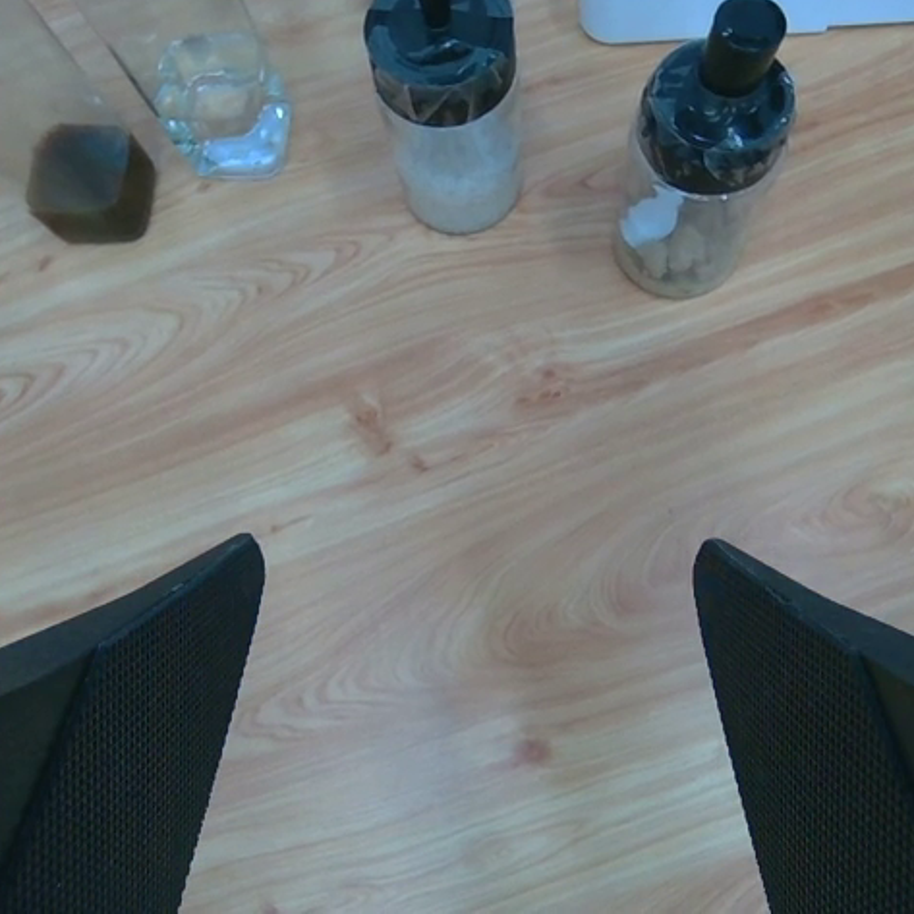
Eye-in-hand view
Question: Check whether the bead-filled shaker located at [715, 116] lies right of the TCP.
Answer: Yes.

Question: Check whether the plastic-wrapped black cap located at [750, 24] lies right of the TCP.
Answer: Yes.

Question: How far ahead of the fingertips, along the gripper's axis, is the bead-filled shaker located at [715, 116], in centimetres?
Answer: About 19.4 centimetres.

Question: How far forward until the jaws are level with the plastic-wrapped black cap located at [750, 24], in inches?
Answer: About 7.6 inches.

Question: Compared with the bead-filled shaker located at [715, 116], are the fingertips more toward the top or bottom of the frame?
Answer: Bottom.

